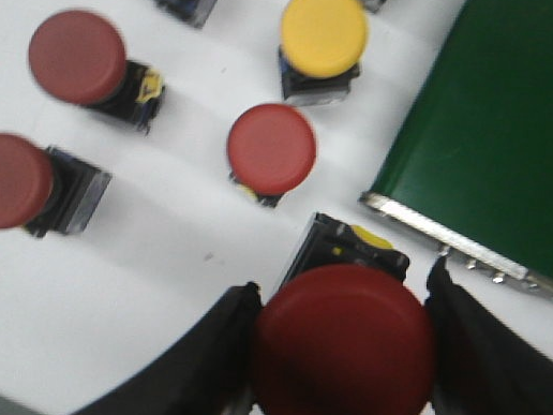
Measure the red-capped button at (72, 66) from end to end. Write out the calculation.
True span ≈ 3.7 cm
Edges: (58, 96), (98, 16)
Apparent span = sqrt((98 - 58)^2 + (96 - 16)^2) = 89 px
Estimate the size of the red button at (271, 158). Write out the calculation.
True span ≈ 3.8 cm
Edges: (271, 104), (271, 194)
Apparent span = 194 - 104 = 90 px
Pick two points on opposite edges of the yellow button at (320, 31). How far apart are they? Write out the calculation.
True span ≈ 3.7 cm
Edges: (281, 31), (367, 31)
Apparent span = 367 - 281 = 86 px
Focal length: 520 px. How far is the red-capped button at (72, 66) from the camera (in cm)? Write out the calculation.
Depth = focal length * true span / apparent span = 520 * 3.7 / 89 = 21.6 cm
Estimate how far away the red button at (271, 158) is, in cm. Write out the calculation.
Depth = focal length * true span / apparent span = 520 * 3.8 / 90 = 22.0 cm
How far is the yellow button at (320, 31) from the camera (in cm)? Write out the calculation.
Depth = focal length * true span / apparent span = 520 * 3.7 / 86 = 22.4 cm
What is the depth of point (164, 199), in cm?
28.9
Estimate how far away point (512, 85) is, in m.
0.24
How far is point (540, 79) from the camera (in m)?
0.24
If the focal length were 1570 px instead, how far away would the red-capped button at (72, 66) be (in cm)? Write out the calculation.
Depth = focal length * true span / apparent span = 1570 * 3.7 / 89 = 65.3 cm
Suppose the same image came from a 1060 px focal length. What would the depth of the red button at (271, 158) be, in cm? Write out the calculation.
Depth = focal length * true span / apparent span = 1060 * 3.8 / 90 = 44.8 cm
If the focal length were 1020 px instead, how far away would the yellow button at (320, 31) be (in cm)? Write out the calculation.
Depth = focal length * true span / apparent span = 1020 * 3.7 / 86 = 43.9 cm
